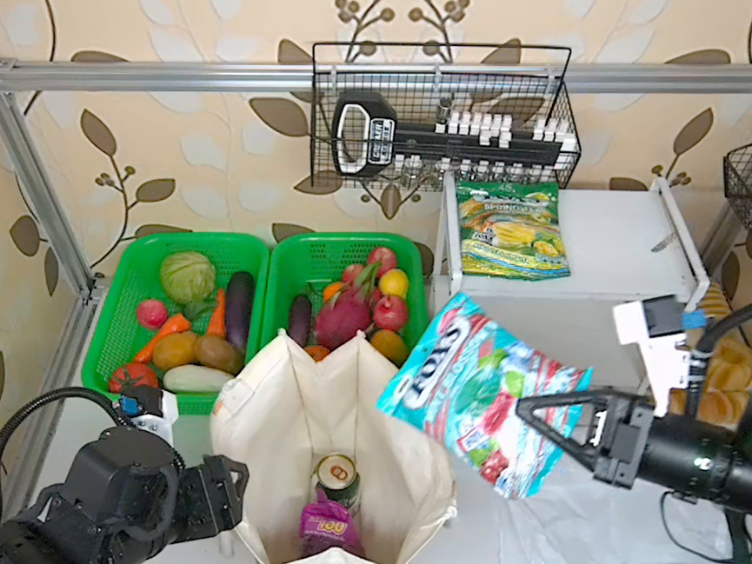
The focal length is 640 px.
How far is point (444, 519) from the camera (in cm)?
64.2
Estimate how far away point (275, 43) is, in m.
0.916
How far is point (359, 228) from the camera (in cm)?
115.0
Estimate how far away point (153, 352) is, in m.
1.080
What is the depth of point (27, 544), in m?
0.432
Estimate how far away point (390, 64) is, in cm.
93.3
